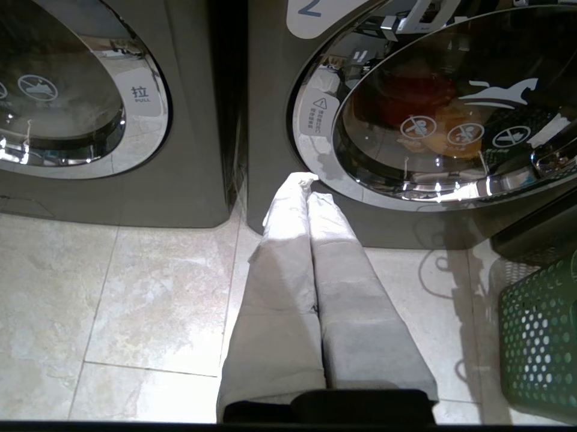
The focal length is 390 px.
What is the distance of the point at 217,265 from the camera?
1128 millimetres

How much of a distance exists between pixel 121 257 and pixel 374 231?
28.63 inches

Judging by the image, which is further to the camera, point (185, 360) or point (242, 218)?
point (242, 218)

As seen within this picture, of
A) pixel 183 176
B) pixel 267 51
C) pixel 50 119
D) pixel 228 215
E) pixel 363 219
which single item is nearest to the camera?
pixel 267 51

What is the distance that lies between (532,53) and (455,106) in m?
0.12

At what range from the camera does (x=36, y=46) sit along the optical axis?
520mm

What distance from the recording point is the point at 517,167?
721 mm

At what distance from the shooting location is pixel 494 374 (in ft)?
3.47

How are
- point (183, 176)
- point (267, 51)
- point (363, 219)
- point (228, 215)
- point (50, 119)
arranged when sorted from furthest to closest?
point (228, 215) > point (363, 219) > point (183, 176) > point (50, 119) > point (267, 51)

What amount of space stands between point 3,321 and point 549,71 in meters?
1.32

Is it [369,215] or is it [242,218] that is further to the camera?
[242,218]

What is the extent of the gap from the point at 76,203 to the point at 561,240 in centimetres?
127.9

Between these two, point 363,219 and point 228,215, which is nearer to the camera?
point 363,219

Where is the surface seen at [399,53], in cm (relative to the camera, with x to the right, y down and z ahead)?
(13.8, -20.6, 49.8)

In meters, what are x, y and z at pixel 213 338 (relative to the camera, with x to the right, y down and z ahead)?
(-0.208, 0.332, 1.042)

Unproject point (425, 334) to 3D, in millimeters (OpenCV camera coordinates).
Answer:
(373, 327, 1088)

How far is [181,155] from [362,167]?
363 mm

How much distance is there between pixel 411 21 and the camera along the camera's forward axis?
0.45 meters

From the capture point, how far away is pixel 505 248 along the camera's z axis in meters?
1.16

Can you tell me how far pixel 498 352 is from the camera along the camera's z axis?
1081 millimetres

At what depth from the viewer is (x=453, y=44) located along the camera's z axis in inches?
18.99

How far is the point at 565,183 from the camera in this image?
0.80 metres

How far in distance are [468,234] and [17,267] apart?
4.192 feet
